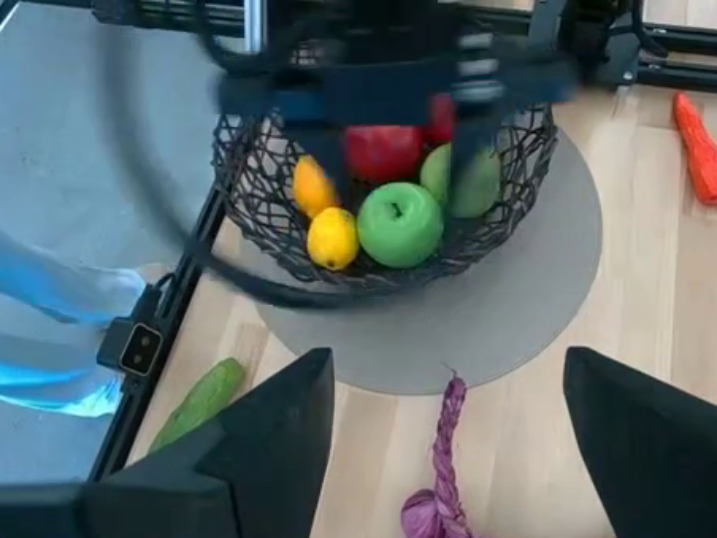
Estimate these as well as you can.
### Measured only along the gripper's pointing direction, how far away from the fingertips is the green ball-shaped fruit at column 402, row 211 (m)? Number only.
0.357

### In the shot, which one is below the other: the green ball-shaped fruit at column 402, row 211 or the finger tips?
the finger tips

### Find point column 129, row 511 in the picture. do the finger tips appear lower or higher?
higher

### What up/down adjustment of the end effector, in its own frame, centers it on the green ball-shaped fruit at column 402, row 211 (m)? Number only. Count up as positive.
-0.045

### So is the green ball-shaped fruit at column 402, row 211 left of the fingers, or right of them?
left

